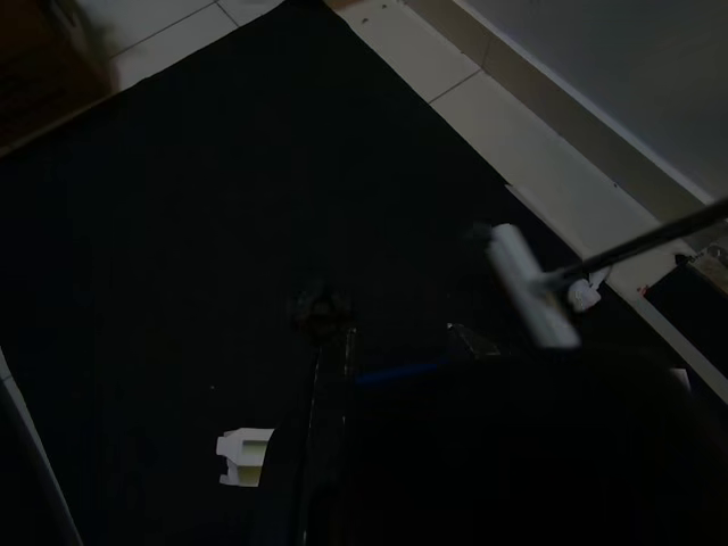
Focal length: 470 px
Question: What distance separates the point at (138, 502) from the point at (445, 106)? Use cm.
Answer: 85.3

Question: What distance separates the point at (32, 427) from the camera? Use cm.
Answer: 72.1

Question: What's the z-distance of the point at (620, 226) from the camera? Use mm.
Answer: 793

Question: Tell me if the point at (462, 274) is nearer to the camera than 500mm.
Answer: No

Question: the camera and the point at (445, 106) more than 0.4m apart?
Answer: Yes

